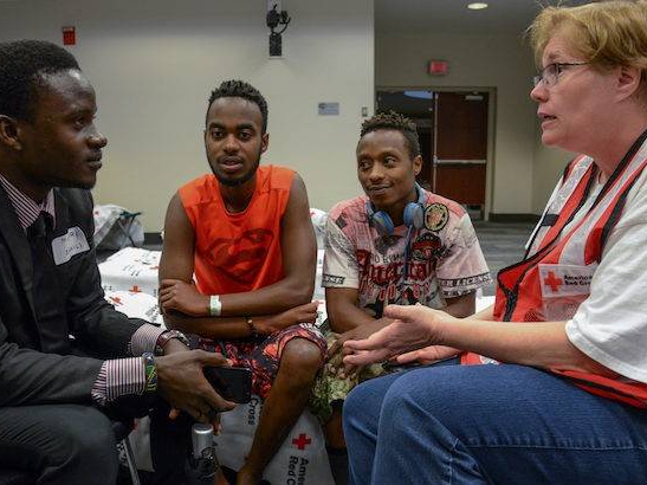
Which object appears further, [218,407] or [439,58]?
[439,58]

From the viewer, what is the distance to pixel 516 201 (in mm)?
8125

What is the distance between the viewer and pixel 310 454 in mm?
1533

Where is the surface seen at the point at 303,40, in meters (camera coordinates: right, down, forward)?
(-0.20, -1.95, 5.32)

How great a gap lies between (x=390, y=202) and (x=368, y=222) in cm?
10

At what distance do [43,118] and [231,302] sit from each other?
0.66 m

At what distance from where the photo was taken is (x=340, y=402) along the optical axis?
150 cm

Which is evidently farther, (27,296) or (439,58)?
(439,58)

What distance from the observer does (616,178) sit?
35.9 inches

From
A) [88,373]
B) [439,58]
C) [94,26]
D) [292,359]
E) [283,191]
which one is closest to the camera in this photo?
[88,373]

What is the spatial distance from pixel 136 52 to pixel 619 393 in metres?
5.53

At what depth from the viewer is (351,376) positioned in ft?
4.81

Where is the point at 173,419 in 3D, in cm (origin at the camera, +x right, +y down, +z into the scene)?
(-36, 42, 130)

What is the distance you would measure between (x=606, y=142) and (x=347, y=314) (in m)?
0.90

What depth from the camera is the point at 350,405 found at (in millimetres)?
1126

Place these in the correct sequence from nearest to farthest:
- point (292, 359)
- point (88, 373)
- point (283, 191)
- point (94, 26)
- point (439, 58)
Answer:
point (88, 373), point (292, 359), point (283, 191), point (94, 26), point (439, 58)

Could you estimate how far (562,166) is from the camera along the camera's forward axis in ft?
23.0

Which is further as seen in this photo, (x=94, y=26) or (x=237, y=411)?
(x=94, y=26)

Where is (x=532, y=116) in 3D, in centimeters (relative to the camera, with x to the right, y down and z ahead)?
(295, -177, 779)

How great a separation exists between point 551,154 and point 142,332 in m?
7.07

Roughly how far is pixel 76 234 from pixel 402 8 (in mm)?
5799

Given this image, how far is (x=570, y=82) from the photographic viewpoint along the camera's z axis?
935 mm

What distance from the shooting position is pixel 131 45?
5.39 metres
